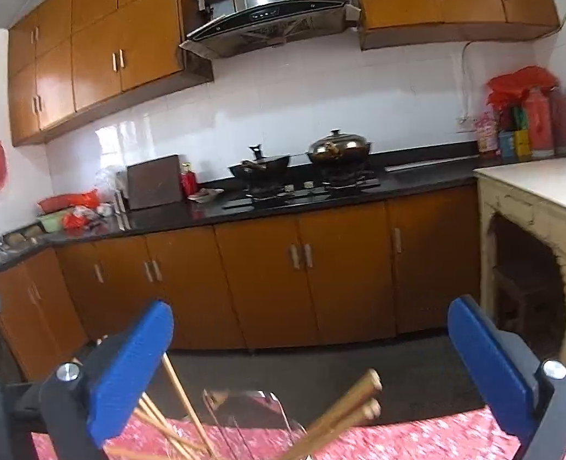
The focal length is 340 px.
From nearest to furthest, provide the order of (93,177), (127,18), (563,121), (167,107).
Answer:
(563,121) < (127,18) < (167,107) < (93,177)

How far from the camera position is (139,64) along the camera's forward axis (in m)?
1.467

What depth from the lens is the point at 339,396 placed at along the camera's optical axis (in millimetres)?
1195

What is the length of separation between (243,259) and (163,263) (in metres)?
0.405

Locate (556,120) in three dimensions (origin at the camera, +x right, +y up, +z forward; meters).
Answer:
(1.327, 0.518, 1.163)

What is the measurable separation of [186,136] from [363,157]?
106.5cm

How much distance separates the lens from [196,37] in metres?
1.313

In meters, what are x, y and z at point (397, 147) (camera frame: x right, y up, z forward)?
(0.615, 0.442, 1.697)

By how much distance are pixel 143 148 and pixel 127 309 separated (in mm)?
997

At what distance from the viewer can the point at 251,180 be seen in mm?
1532

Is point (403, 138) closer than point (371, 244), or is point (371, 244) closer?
point (371, 244)

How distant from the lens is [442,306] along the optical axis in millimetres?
1342

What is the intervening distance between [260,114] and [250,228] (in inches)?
29.44

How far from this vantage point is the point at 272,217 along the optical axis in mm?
1352

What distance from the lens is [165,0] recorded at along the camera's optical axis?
1350 mm

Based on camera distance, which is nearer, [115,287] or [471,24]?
[471,24]

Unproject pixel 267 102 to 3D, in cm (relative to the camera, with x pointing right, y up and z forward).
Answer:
(-9.2, 70.1, 175.8)

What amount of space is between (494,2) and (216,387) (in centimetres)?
221.6

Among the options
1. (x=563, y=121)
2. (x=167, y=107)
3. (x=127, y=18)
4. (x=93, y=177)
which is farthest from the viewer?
(x=93, y=177)

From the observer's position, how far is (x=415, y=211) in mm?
1242

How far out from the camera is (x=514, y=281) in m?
0.909

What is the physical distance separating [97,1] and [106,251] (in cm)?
145.0

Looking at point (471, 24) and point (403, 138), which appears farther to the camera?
point (403, 138)
